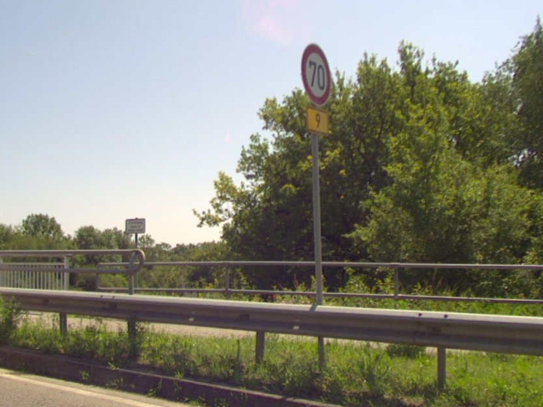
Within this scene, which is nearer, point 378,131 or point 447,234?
point 447,234

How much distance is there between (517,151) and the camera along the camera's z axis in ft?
83.1

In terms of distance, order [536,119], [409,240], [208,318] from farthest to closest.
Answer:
[536,119] > [409,240] > [208,318]

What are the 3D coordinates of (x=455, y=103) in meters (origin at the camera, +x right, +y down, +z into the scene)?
(7.23, -3.87, 27.62)

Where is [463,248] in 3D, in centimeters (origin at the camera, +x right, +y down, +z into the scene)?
(504, 120, 1816)

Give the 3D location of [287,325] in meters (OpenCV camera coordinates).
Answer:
(0.14, 1.19, 6.47)

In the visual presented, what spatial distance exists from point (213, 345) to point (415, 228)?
1067 centimetres

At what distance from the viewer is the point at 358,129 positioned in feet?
94.0

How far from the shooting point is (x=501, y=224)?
20.2 meters

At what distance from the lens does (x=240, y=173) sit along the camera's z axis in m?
29.6

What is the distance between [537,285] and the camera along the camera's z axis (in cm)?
1739

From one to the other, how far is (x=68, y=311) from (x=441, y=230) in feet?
36.5

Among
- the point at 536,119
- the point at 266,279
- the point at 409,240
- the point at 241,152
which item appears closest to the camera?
the point at 409,240

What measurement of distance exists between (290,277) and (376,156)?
5730mm

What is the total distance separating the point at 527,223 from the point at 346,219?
7.28m

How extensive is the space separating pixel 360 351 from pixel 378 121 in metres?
20.5

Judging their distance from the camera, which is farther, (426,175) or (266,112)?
(266,112)

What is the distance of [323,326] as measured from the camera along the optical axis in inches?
245

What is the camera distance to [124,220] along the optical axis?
13.9 meters

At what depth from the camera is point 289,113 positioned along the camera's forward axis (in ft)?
88.6

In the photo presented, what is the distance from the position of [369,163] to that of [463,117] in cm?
384

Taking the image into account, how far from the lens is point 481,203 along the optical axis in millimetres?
17646

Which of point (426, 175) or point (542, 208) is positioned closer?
point (426, 175)
